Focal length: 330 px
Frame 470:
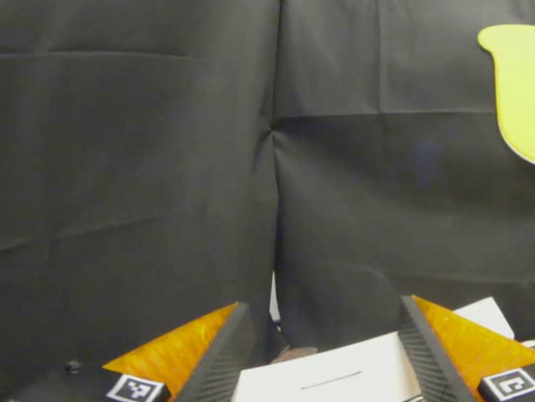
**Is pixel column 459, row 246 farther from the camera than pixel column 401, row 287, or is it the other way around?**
The more distant is pixel column 401, row 287.

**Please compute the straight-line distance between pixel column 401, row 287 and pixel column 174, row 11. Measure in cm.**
Around 89.7 centimetres.

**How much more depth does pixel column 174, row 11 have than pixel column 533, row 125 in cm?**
That's about 17.9 centimetres.

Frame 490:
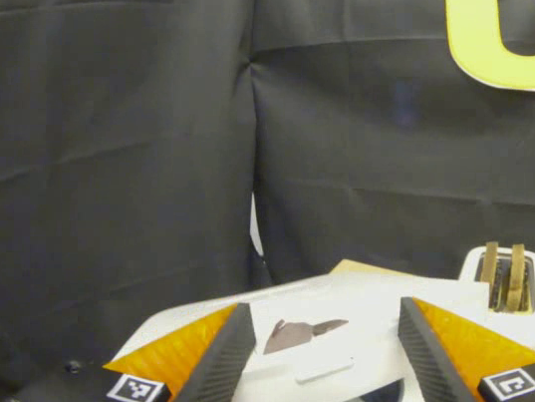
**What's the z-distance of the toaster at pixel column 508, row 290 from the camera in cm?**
Roughly 31.7 centimetres from the viewpoint.

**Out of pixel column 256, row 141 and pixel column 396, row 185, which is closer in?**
Pixel column 396, row 185 is the nearer one.

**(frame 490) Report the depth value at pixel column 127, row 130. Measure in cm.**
The camera is 69.3 centimetres from pixel column 127, row 130.

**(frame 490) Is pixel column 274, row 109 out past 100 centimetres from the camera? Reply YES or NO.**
NO.

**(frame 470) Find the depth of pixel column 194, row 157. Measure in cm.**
About 70.9 centimetres.

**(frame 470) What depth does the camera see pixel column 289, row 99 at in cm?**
Depth: 77.2 centimetres.

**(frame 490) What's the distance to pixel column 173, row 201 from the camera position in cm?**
About 82.5 centimetres from the camera.

